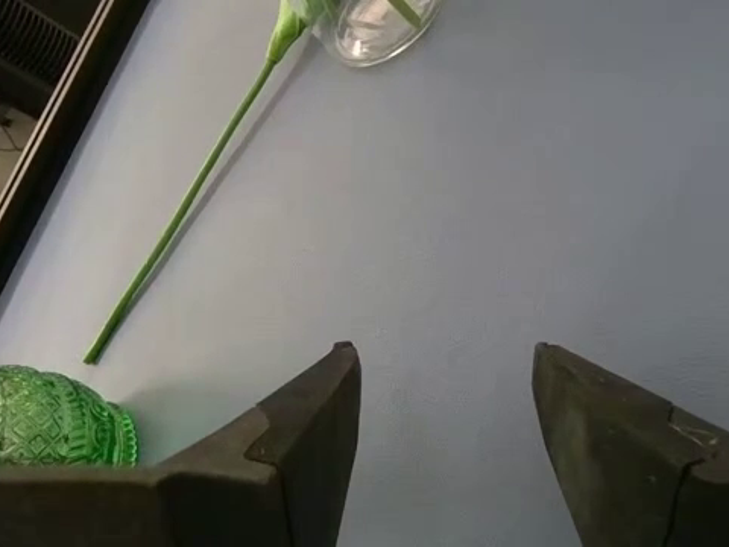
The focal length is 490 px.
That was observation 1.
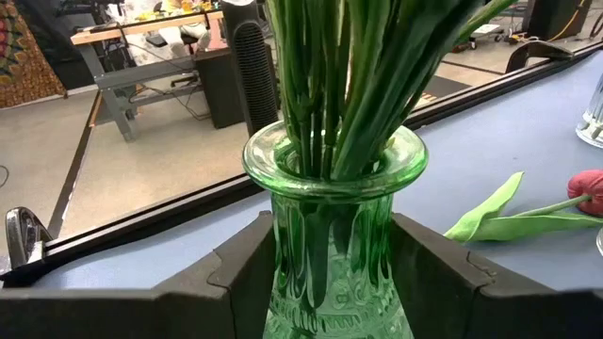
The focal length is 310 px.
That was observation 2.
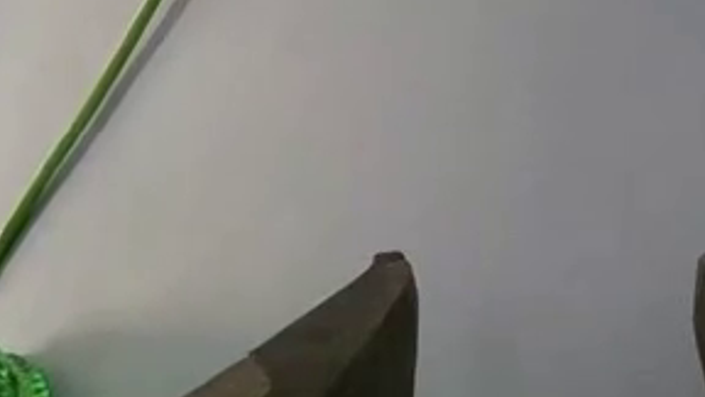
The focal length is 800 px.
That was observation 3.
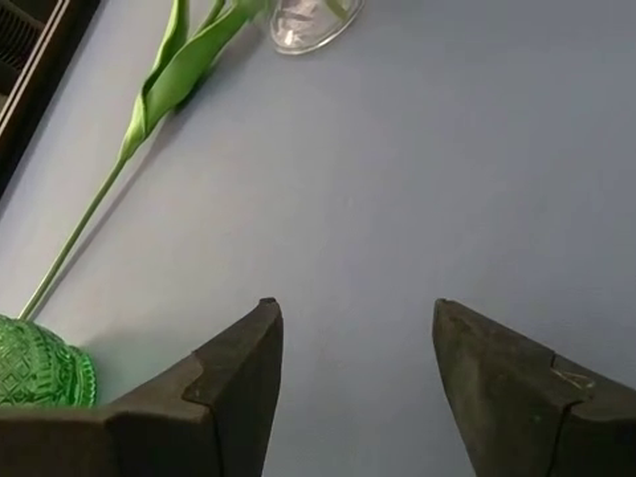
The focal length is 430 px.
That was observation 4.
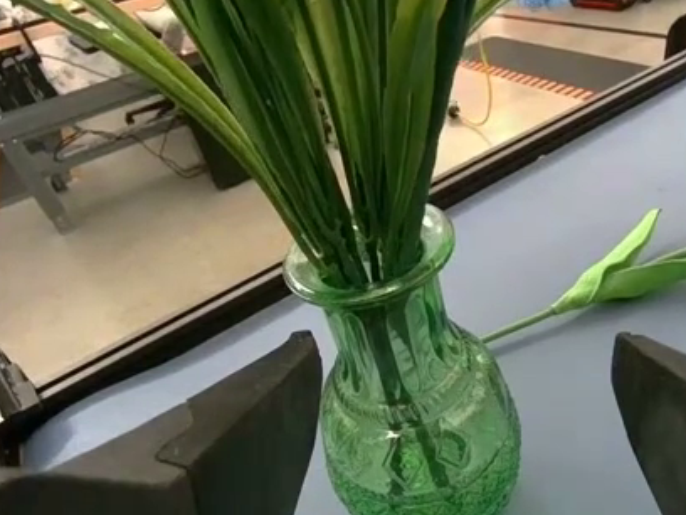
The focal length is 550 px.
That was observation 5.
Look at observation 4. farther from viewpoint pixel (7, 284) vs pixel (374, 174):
Pixel (7, 284).
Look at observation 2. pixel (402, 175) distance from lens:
8.1cm.
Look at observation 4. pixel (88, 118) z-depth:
28.5cm.
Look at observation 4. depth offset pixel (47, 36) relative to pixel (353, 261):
17.3cm.
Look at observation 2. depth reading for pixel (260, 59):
110.4cm.
